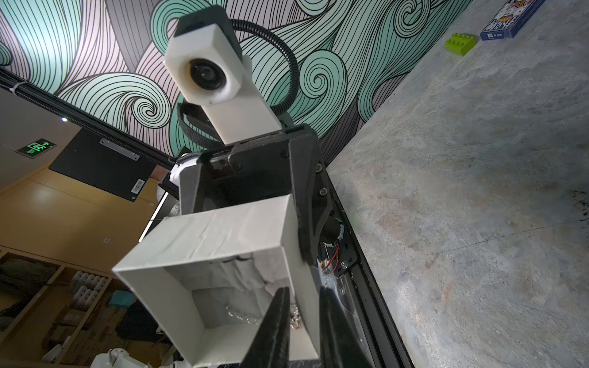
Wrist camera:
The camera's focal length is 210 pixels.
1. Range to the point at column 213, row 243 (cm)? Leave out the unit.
8.6
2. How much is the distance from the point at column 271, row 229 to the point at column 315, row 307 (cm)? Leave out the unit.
6.2
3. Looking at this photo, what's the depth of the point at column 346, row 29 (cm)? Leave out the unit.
58.2
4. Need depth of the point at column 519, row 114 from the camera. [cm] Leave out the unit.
33.8
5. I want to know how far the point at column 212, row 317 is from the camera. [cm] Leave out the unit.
12.4
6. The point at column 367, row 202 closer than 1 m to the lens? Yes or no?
Yes.
